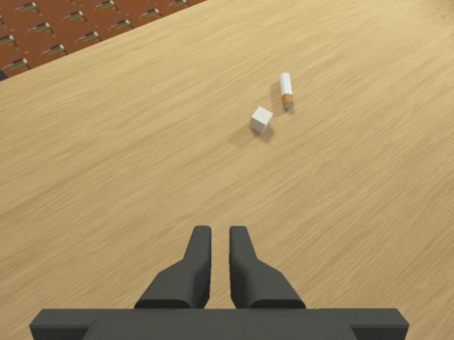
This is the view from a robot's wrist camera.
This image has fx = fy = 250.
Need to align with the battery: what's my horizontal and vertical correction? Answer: 0.116 m to the right and 0.069 m up, then it's aligned.
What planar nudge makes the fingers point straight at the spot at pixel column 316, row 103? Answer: Shift 0.176 m to the right and 0.047 m up.
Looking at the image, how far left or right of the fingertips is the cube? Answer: Best guess: 0.065 m to the right.
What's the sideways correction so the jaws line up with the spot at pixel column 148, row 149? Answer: I'd say 0.114 m to the left.
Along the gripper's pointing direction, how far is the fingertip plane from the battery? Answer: 0.361 m ahead.
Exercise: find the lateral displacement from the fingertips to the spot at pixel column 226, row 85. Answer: Roughly 0.011 m to the right.
